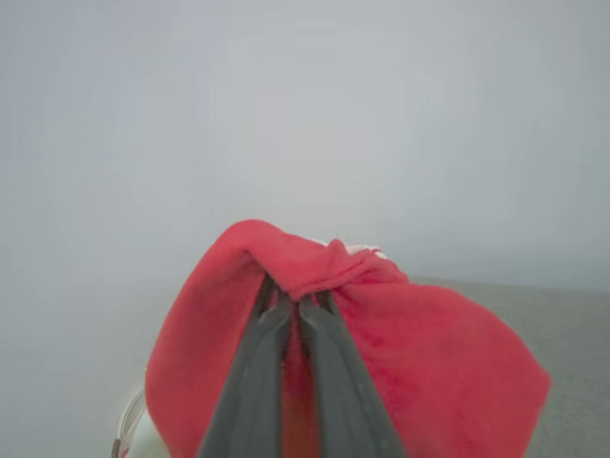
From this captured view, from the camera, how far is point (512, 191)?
46.2 centimetres

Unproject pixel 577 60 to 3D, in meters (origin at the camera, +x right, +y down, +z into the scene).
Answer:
(0.308, -0.191, 0.343)

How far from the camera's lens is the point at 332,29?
15.90 inches

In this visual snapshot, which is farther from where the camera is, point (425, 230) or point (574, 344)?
point (425, 230)

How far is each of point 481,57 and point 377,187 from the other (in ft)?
0.746

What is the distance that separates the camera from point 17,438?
460mm

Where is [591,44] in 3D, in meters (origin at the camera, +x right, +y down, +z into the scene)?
(0.316, -0.202, 0.330)

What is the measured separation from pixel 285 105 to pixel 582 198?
0.448m

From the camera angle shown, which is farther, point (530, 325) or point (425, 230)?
point (425, 230)

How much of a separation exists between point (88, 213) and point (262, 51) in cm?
38.4

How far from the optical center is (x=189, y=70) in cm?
47.2

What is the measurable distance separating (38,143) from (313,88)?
404 mm

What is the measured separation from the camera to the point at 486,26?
352mm

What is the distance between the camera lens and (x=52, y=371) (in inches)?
19.31

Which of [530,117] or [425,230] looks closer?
[530,117]

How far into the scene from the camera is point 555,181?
0.432 metres

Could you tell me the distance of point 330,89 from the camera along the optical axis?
17.86 inches

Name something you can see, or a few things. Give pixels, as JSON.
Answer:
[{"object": "garment", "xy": [429, 355]}]
